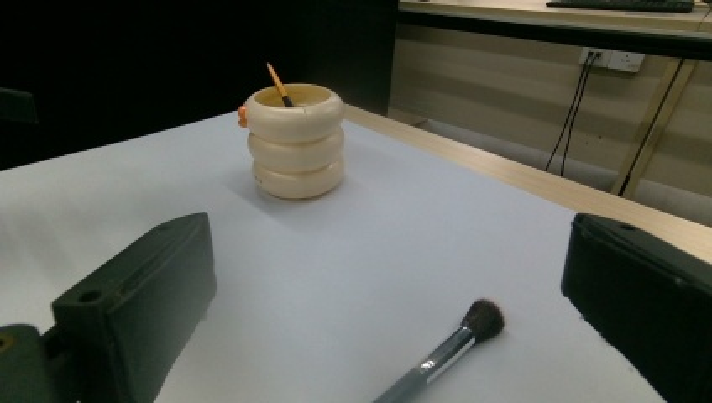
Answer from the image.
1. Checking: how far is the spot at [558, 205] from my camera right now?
37.6 cm.
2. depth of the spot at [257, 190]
40.2 cm.
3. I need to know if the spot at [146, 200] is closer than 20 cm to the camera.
No.
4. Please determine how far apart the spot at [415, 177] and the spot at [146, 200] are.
29.6 cm.
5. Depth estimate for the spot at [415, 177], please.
42.4 cm.
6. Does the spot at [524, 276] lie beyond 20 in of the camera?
No.
